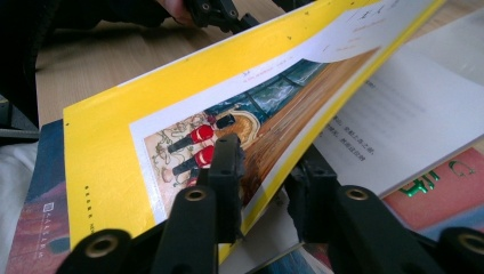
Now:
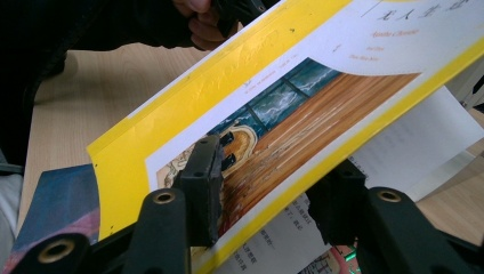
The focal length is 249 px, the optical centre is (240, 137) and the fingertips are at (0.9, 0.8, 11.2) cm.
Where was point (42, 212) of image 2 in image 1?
[48, 164]
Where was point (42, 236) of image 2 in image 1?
[51, 188]
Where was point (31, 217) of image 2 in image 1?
[39, 169]
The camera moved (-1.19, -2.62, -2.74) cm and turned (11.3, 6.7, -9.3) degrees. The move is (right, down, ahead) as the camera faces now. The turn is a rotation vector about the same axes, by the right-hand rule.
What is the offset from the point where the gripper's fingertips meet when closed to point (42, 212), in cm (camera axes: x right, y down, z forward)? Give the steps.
Match in image 1: (48, 164)
Lens distortion: small
Corrected for the turn = (48, 164) rotated by (-11.3, -6.7, 9.3) degrees = (-17, 182)
Shift in x = -17 - 42 = -59 px
Pixels from centre = -17 - 240 = -257 px
Depth = (focal length * move right - pixels from centre * move ahead) / shift = (249 * (-1.19) - (-257) * (-2.74)) / (-59) = (-296.31 - 704.18) / (-59) = -1000.49 / (-59) = 17.0 cm
Right of the camera ~ -13.7 cm
Down from the camera ~ 5.2 cm
From the fingertips = (right, down, depth) - fingertips = (-13.7, 5.2, 17.0) - (0.9, 0.8, 11.2) = (-14.6, 4.4, 5.8) cm
If I closed now, would that point be between the fingertips? no
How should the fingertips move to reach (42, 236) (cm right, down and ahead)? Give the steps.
Match in image 1: (51, 188)
Lens distortion: small
Corrected for the turn = (51, 188) rotated by (-11.3, -6.7, 9.3) degrees = (-23, 211)
Shift in x = -23 - 42 = -65 px
Pixels from centre = -23 - 240 = -263 px
Depth = (focal length * move right - pixels from centre * move ahead) / shift = (249 * (-1.19) - (-263) * (-2.74)) / (-65) = (-296.31 - 720.62) / (-65) = -1016.93 / (-65) = 15.6 cm
Right of the camera ~ -12.6 cm
Down from the camera ~ 6.3 cm
From the fingertips = (right, down, depth) - fingertips = (-12.6, 6.3, 15.6) - (0.9, 0.8, 11.2) = (-13.5, 5.5, 4.4) cm
If I closed now, would that point be between the fingertips? no
